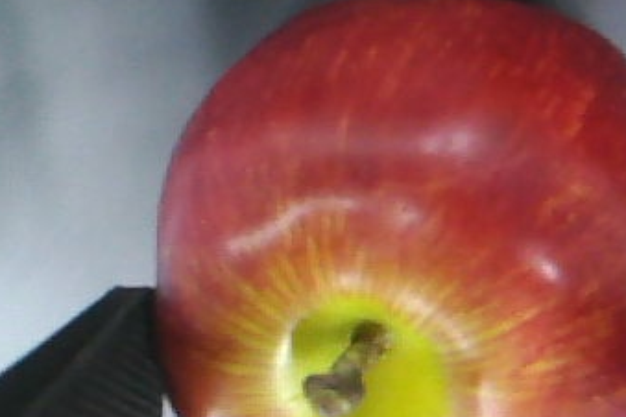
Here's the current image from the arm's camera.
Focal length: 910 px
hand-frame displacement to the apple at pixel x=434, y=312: 0 mm to the right, 16 mm up, 13 mm back
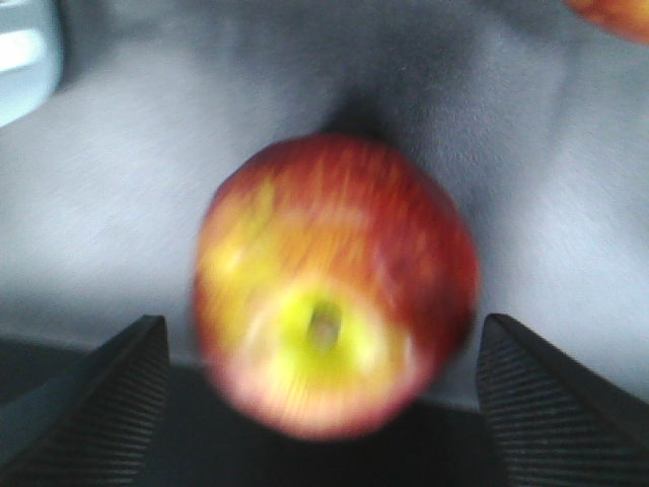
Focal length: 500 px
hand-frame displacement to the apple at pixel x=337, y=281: 3 mm to the right, 27 mm up, 15 mm back
